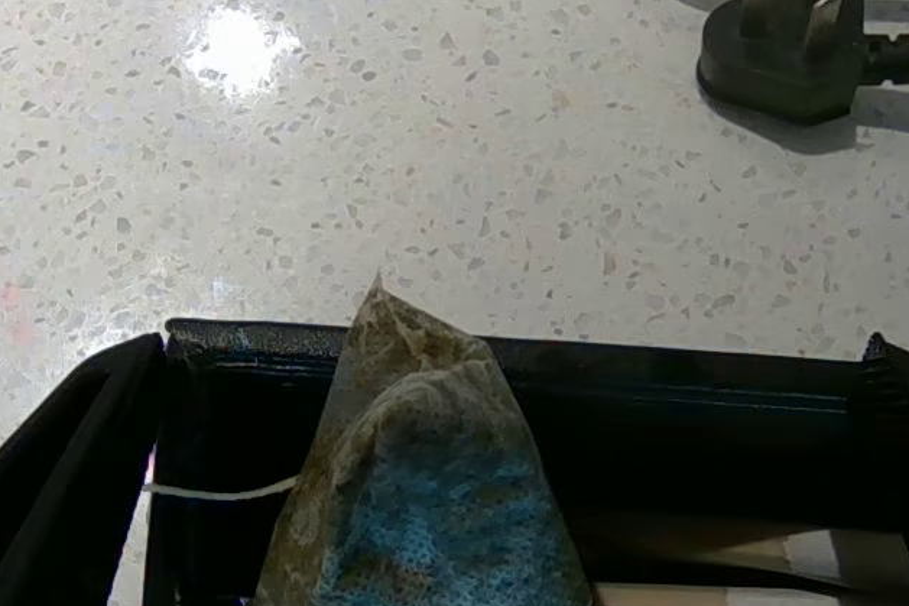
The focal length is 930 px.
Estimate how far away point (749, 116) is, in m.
0.25
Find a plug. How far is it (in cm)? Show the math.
Pixel: (786, 36)
Endpoints: (709, 16), (866, 48)
Size in pixels = sqrt((866 - 709)^2 + (48 - 16)^2) = 160 px
Physical size ≈ 3.9 cm
Depth = focal length * physical size / size in pixels = 930 * 3.9 / 160 = 22.7 cm
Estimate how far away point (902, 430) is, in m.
0.11
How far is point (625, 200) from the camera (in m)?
0.24
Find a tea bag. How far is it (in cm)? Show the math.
Pixel: (419, 557)
Endpoints: (304, 466), (581, 571)
Size in pixels = sqrt((581 - 304)^2 + (571 - 466)^2) = 296 px
Physical size ≈ 3.7 cm
Depth = focal length * physical size / size in pixels = 930 * 3.7 / 296 = 11.6 cm
